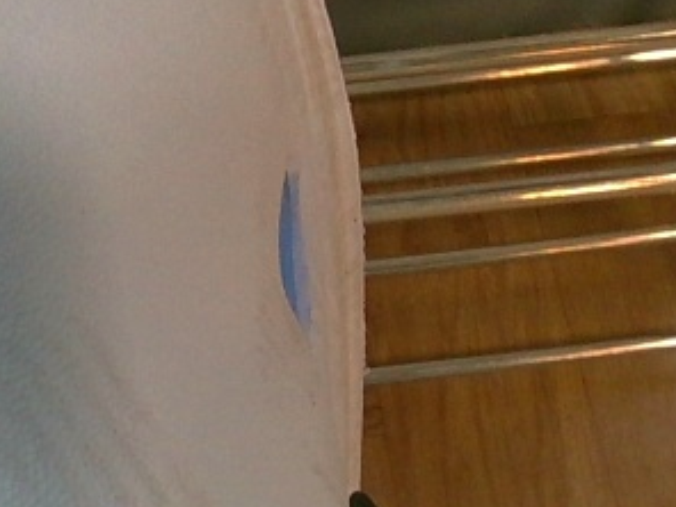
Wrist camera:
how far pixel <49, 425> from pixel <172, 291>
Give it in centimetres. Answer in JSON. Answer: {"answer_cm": 1.4}
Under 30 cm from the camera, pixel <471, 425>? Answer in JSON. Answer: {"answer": false}
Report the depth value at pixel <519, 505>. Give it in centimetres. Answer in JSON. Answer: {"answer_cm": 49.4}
